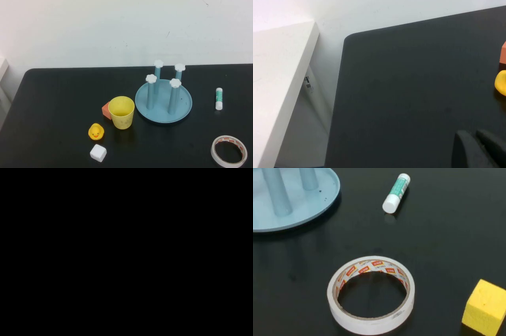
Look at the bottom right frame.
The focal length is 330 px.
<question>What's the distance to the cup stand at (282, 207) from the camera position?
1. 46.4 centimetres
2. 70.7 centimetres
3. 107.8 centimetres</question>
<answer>1</answer>
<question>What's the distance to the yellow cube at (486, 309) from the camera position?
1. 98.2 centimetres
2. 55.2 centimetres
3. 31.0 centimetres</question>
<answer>3</answer>
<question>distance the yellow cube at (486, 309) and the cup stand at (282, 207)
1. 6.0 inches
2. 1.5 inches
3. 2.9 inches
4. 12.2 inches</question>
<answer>4</answer>
